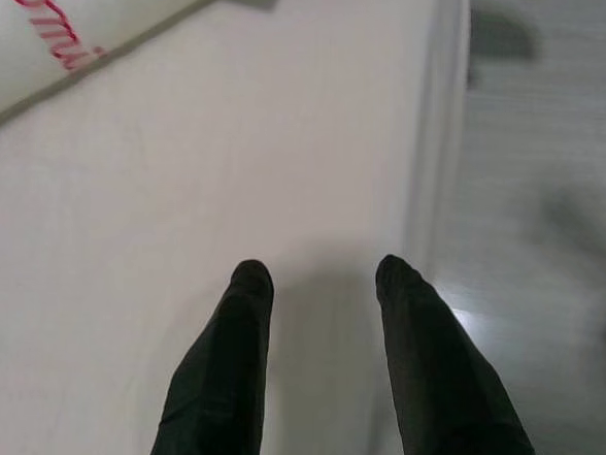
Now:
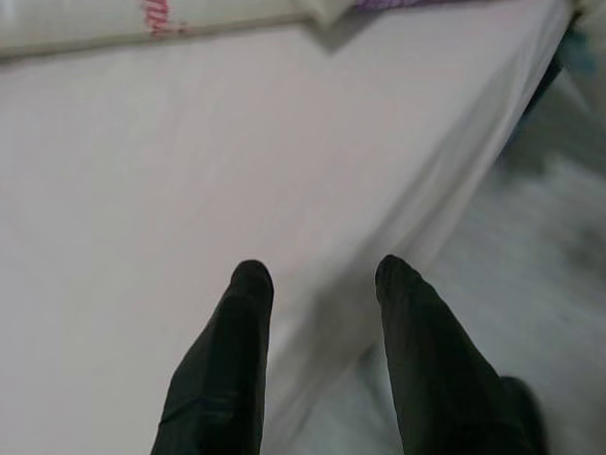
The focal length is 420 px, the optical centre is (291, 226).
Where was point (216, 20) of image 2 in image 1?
[134, 29]
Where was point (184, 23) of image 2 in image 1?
[100, 50]
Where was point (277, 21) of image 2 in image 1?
[198, 4]
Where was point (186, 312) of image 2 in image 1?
hidden
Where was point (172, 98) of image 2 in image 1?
[125, 132]
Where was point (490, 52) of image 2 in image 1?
out of view
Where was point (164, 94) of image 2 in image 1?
[113, 132]
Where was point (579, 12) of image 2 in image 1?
out of view
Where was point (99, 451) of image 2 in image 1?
out of view
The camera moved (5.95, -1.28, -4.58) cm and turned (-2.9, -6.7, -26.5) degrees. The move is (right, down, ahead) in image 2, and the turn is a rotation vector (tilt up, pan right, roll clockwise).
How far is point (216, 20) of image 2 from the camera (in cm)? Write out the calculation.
Same point in image 1: (134, 29)
Lens distortion: small
Without the rotation = (134, 29) rotated by (2.9, 6.7, 26.5) degrees = (291, -31)
Disparity in x = 291 - 216 = 75 px
Pixels from centre = 291 - 291 = 0 px
Depth = (focal length · move right - pixels from centre · move ahead) / disparity = (420 · 5.95 - 0 · (-4.58)) / 75 = (2499 - 0) / 75 = 2499 / 75 = 33.3 cm
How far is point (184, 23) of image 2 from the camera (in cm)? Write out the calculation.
Same point in image 1: (100, 50)
Lens distortion: small
Without the rotation = (100, 50) rotated by (2.9, 6.7, 26.5) degrees = (251, -25)
Disparity in x = 251 - 184 = 67 px
Pixels from centre = 251 - 291 = -40 px
Depth = (focal length · move right - pixels from centre · move ahead) / disparity = (420 · 5.95 - (-40) · (-4.58)) / 67 = (2499 - 183.2) / 67 = 2315.8 / 67 = 34.6 cm
